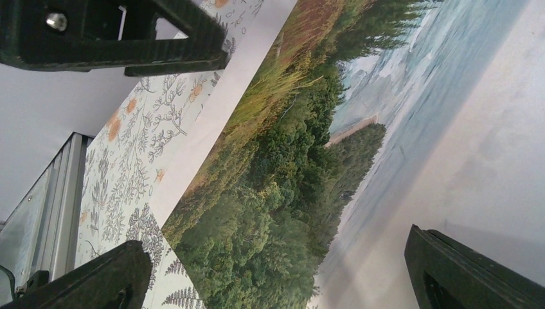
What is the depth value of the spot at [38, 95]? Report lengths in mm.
368mm
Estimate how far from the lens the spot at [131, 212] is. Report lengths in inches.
9.4in
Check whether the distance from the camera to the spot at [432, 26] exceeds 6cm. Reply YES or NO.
YES
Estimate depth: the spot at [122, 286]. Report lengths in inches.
3.2in
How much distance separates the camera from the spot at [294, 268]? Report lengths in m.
0.126m
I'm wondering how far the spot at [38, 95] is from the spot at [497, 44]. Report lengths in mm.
483mm
